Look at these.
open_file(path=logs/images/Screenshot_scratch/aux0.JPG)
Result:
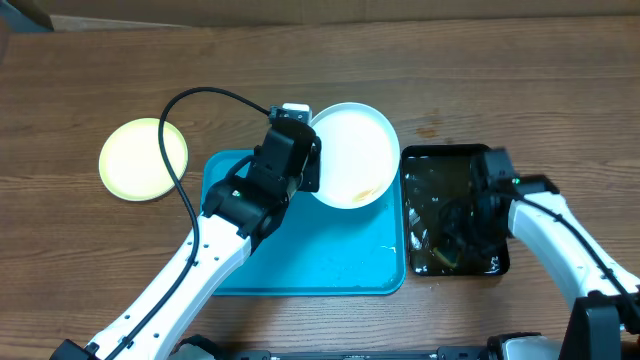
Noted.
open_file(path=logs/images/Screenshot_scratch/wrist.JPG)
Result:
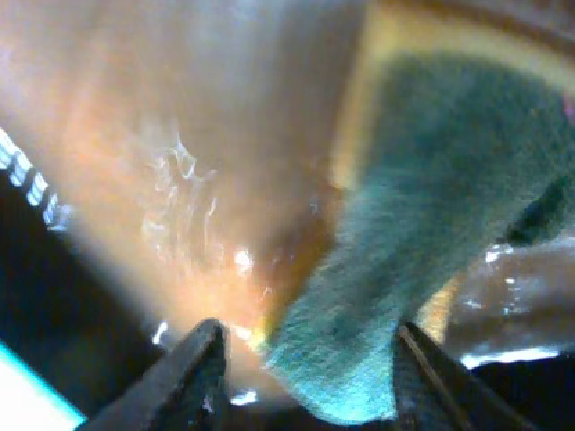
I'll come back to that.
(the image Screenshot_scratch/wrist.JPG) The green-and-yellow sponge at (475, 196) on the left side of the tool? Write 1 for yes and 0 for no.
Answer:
0
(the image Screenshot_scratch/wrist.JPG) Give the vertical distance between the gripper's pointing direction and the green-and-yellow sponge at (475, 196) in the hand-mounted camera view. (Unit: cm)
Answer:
3.3 centimetres up.
